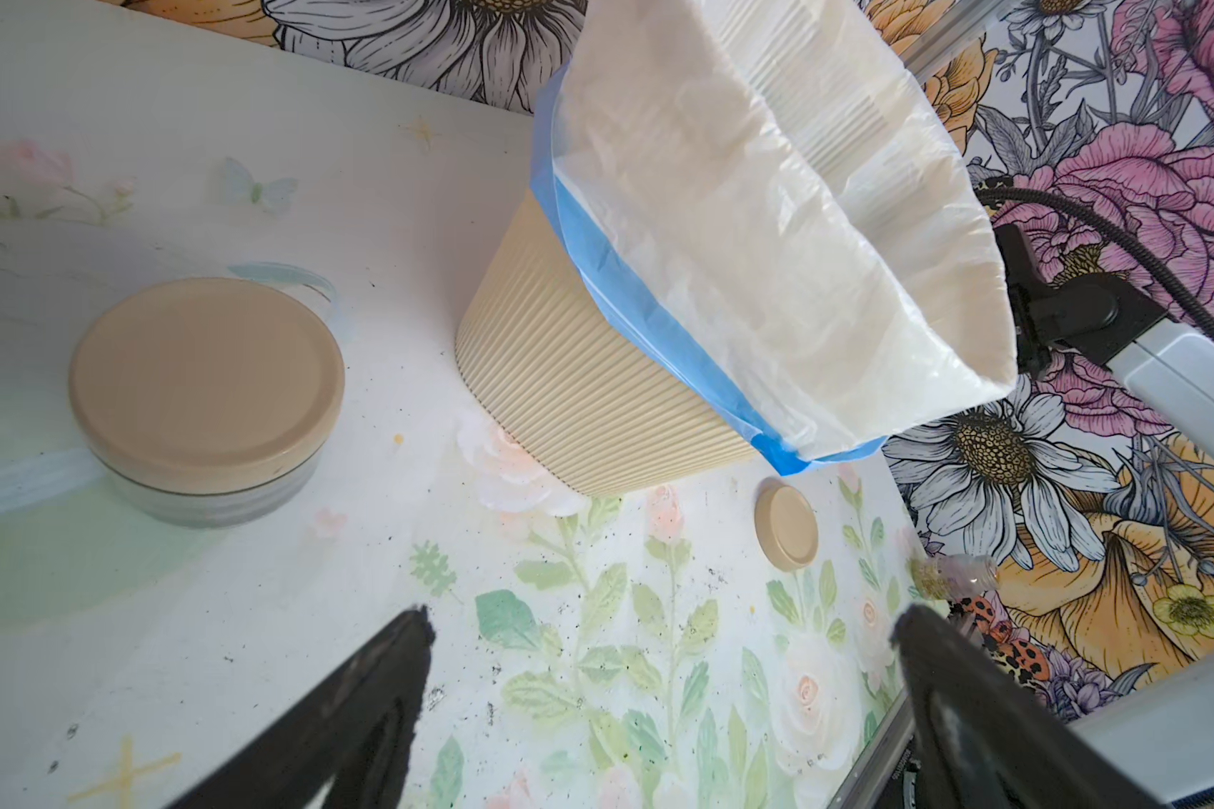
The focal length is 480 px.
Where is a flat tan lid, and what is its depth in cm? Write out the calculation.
Location: (208, 396)
Edge pixels: (206, 279), (206, 493)
Size in the image = 493 - 279 = 214 px
Real size ~ 8.2 cm
Depth = focal length * real size / size in the image = 480 * 8.2 / 214 = 18.4 cm
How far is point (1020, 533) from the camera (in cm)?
68.6
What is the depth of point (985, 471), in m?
0.708
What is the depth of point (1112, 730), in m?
0.385
